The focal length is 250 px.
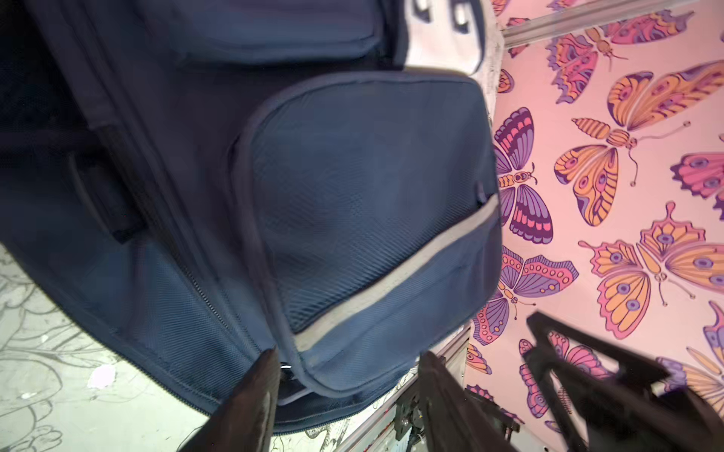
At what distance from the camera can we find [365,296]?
133 mm

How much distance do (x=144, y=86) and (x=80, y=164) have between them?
1.57 inches

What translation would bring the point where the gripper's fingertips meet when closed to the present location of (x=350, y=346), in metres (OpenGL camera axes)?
(0.002, -0.012, -0.042)

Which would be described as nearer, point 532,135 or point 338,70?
point 338,70

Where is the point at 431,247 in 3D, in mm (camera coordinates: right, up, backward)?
(54, -16, -162)

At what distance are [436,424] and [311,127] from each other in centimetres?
10.8

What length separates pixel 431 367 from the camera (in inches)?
3.21

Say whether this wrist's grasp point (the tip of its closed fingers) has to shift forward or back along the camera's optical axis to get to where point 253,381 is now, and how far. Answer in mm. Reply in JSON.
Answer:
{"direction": "back", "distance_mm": 19}

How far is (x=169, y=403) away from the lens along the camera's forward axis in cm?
16.7

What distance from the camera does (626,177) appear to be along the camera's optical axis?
537mm

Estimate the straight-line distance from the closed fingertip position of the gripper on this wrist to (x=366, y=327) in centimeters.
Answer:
4.7

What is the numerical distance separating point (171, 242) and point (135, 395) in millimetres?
113

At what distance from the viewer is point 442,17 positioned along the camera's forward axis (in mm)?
182

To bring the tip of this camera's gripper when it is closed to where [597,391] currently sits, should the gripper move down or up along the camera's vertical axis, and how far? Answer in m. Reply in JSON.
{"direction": "down", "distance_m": 0.042}

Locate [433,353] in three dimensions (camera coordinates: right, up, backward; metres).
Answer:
(0.030, -0.043, -0.088)

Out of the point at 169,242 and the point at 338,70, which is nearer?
the point at 169,242

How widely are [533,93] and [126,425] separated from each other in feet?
2.910

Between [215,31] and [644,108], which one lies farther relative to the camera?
[644,108]

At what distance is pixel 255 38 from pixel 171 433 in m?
0.228

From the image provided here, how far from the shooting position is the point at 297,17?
0.114 m

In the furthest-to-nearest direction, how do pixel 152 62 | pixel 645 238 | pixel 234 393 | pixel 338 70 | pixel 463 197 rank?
pixel 645 238 → pixel 463 197 → pixel 338 70 → pixel 152 62 → pixel 234 393

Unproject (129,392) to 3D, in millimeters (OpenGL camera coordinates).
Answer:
(-129, -95, -150)

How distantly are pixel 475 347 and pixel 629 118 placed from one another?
617 mm

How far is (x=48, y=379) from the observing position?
0.409 feet

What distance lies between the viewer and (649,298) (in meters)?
0.514

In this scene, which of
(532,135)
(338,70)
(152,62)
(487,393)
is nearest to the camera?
(152,62)

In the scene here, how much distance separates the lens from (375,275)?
5.42 inches
